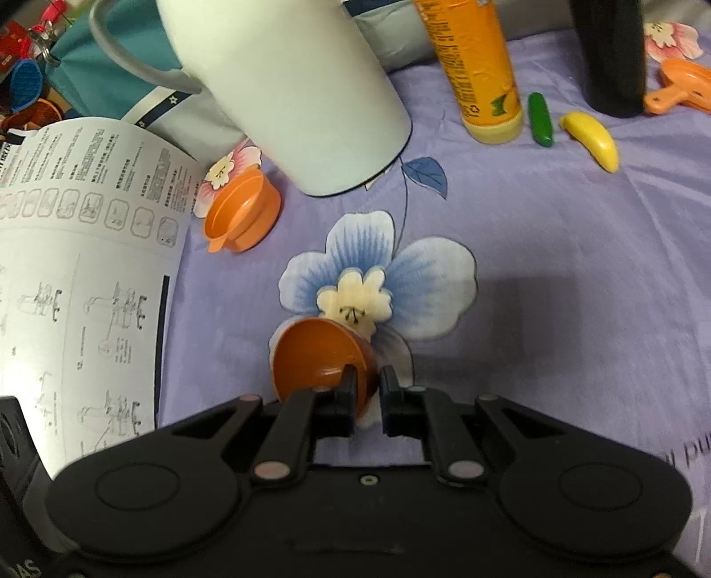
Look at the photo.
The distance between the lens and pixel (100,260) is 31.9 centimetres.
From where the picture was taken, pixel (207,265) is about 37.0 centimetres away.
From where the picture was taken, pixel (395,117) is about 27.6 centimetres away.
